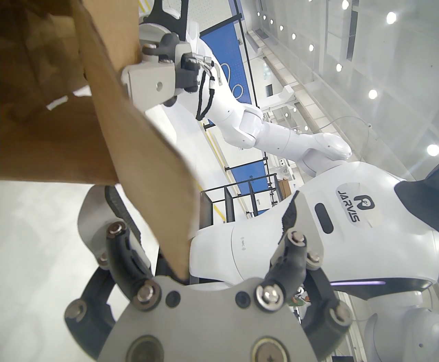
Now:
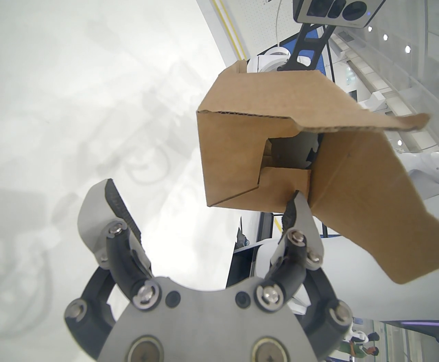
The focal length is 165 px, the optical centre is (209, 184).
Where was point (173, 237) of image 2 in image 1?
[56, 263]
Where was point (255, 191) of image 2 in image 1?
moved
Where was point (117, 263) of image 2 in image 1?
on the gripper
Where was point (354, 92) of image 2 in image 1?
[270, 86]
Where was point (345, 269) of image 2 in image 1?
[263, 246]
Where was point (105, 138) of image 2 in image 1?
out of view
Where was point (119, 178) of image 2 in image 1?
out of view
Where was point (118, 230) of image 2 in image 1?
on the gripper
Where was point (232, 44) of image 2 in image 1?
hidden
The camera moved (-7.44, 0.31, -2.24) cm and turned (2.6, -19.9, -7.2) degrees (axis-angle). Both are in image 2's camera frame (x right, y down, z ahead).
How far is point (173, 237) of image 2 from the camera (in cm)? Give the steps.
Same point in image 1: (56, 263)
Lens distortion: too large to triangulate
Estimated depth ≈ 28.5 cm
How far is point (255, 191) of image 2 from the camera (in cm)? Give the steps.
Same point in image 1: it moved, so can't triangulate
Estimated depth ≈ 12.2 cm
